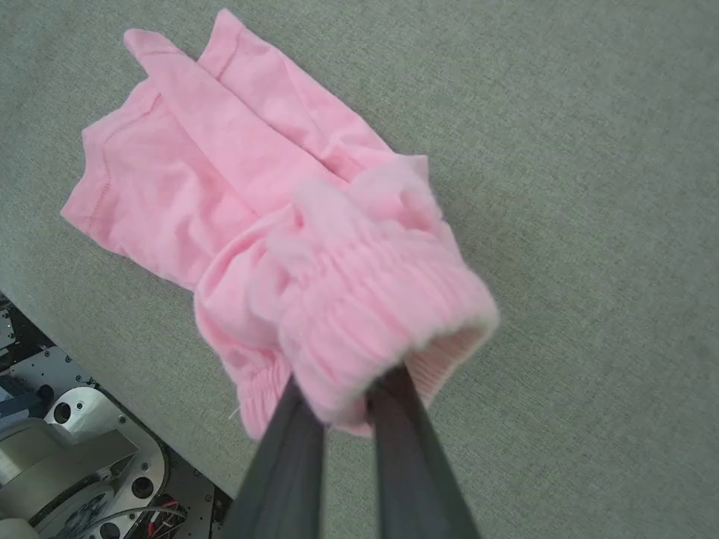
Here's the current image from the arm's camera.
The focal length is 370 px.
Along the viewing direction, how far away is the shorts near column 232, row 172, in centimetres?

21.4cm

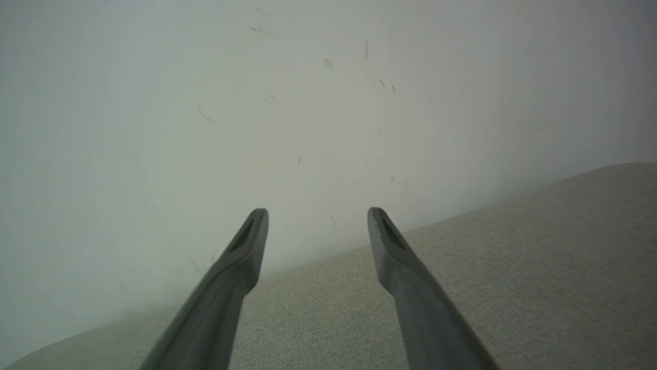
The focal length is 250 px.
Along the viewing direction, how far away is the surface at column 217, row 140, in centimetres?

34.2cm

